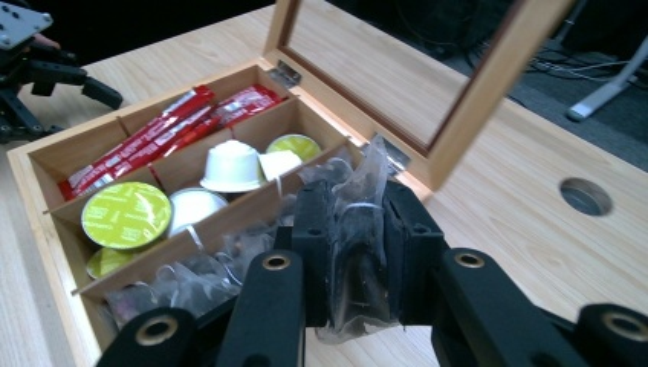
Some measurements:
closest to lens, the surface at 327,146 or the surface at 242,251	surface at 242,251
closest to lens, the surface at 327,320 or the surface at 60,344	surface at 327,320
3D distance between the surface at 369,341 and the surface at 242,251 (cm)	12
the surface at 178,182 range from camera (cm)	27
